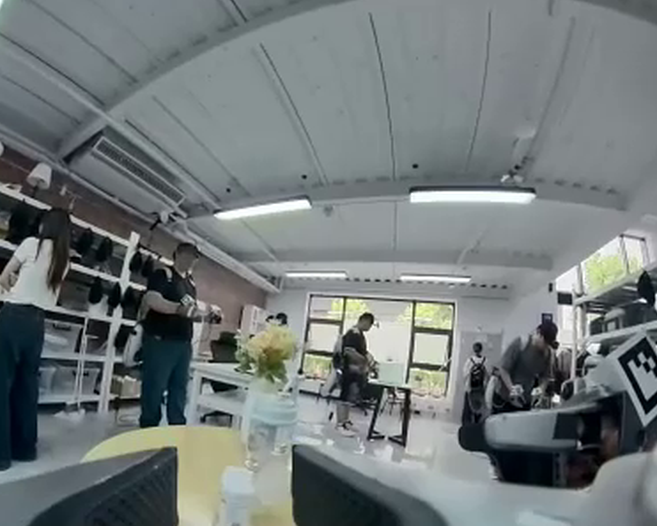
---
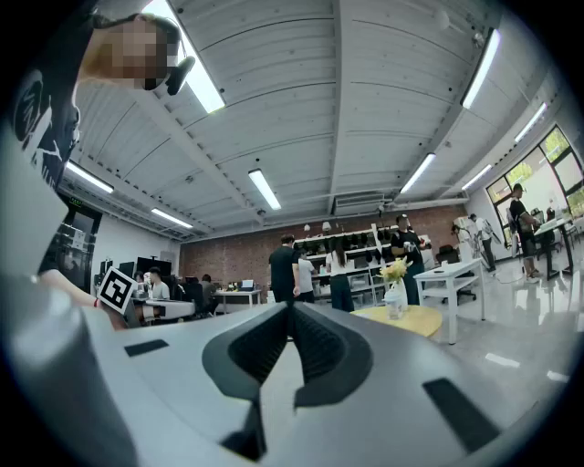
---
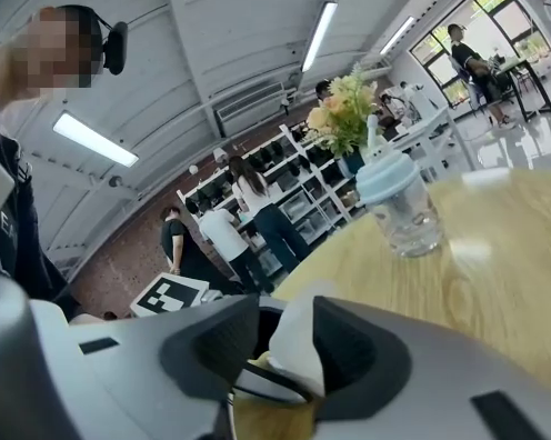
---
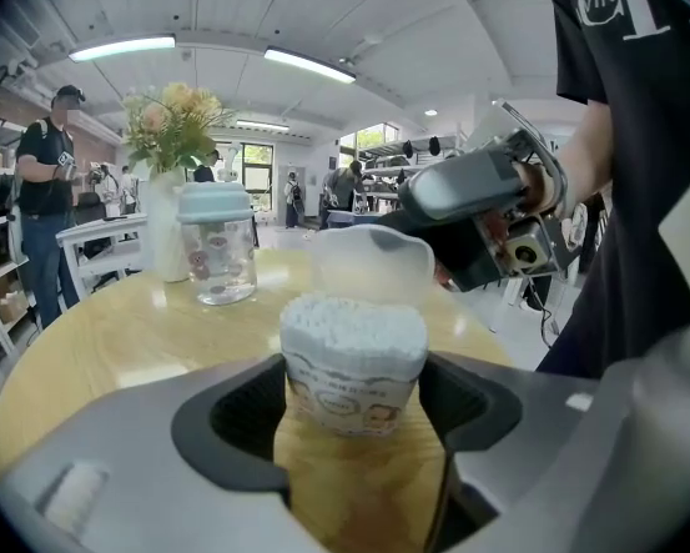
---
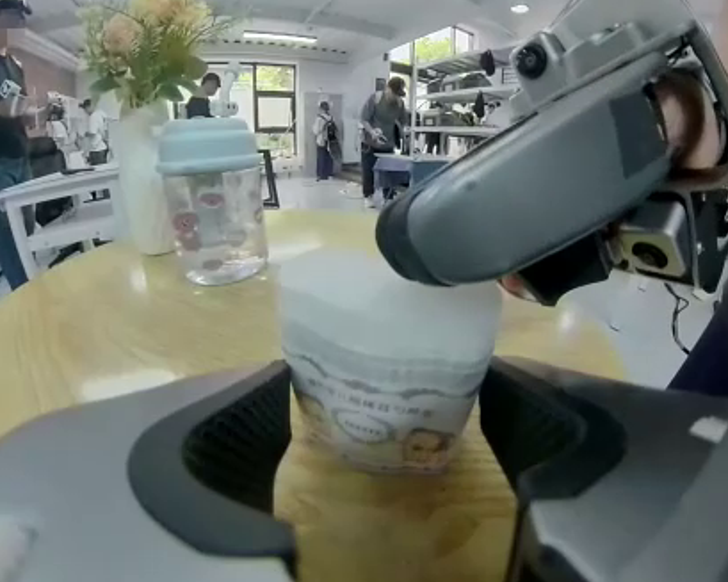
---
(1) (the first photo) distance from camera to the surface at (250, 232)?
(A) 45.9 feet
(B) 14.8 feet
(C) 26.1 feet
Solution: B
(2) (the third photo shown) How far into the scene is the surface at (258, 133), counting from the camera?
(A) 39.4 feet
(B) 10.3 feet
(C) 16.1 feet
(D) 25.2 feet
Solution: B
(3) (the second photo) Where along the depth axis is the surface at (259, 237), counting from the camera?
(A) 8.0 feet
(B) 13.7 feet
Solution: B
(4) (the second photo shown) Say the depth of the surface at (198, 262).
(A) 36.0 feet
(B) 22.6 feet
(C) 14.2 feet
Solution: C
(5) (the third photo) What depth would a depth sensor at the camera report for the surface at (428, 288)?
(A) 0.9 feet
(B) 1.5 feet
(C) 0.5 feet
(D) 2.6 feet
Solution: C
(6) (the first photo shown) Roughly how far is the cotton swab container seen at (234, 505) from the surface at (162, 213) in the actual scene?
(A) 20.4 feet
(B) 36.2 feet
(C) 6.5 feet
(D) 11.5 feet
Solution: D
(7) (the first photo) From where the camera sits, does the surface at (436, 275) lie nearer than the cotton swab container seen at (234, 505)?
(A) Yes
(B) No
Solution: B
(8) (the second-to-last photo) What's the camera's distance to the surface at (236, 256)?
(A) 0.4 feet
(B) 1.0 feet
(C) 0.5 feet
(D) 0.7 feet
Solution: D
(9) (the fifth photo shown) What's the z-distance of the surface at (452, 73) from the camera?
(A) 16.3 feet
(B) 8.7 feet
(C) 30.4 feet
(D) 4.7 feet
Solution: B
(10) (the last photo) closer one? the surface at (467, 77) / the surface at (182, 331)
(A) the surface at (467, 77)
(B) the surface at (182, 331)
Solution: B
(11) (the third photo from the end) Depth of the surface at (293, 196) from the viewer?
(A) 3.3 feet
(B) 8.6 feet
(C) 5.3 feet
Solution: B
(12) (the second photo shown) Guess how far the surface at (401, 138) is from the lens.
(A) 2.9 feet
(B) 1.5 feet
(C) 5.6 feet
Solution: C
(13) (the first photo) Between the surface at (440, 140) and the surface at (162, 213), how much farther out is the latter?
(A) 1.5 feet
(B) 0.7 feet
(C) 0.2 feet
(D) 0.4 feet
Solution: A
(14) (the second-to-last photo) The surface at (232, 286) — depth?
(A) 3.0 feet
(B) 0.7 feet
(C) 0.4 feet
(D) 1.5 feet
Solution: B
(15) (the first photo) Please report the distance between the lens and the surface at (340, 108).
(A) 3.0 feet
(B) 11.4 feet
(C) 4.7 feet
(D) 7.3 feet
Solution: D
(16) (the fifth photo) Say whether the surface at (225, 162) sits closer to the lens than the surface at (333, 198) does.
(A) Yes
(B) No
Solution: A
